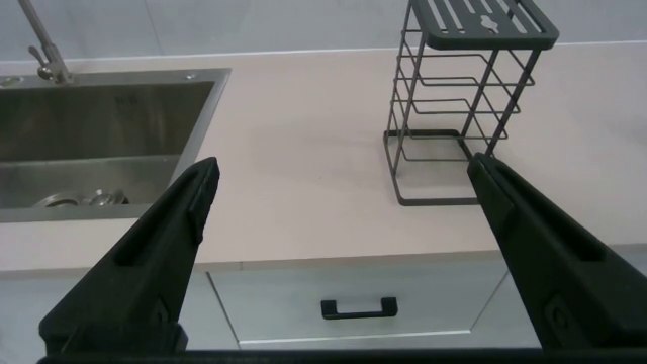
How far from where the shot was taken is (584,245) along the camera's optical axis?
0.082 meters

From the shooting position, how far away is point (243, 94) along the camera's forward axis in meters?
0.608

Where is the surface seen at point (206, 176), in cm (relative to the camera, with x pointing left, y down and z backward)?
(4.0, -0.4, -11.6)

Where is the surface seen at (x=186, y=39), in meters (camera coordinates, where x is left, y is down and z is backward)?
(0.302, -0.329, -0.732)

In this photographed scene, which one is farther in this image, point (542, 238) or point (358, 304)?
point (358, 304)

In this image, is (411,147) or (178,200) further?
(411,147)

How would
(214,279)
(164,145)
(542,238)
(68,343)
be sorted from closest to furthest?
(68,343), (542,238), (214,279), (164,145)

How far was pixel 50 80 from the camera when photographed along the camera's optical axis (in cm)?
64.9

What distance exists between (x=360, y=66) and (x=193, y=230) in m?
0.668

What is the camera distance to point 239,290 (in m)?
0.405

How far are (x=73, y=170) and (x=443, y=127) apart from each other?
0.747 m

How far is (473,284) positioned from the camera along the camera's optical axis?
0.416 meters

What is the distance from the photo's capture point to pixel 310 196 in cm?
41.4

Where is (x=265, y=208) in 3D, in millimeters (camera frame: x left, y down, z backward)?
(68, 26, -399)

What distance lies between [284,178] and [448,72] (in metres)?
0.456

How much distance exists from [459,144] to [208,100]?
16.90 inches

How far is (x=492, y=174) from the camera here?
0.113m

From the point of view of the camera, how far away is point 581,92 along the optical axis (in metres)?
0.619

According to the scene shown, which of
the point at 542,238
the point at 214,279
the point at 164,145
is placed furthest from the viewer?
the point at 164,145

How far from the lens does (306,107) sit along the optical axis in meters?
0.573

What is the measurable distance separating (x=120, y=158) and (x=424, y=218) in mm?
662

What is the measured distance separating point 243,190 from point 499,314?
41.1 cm

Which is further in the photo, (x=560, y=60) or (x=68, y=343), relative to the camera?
(x=560, y=60)
